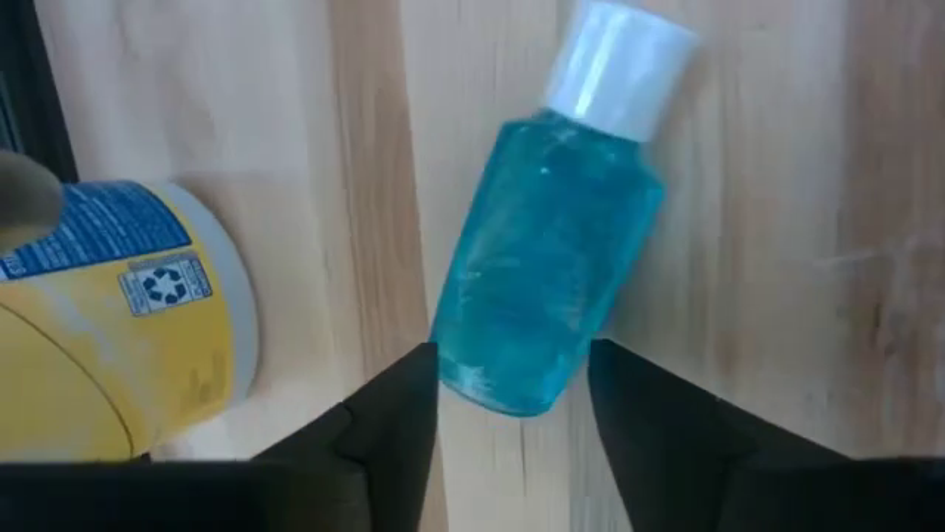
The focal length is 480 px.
If the yellow jar at pixel (102, 319) were nudged toward the picture's centre line, which way would it travel, right or left?
Options: left | right
=> right
Viewing the camera frame through a mirror by mistake, on which side of the gripper would the yellow jar at pixel (102, 319) seem to be, right or left?
Options: left | right
=> right
Suppose a radar at the camera lens pinged once. Would the echo off the yellow jar at pixel (102, 319) arrive before the echo off the small teal tube at pixel (547, 253)?
Options: no | yes
=> no
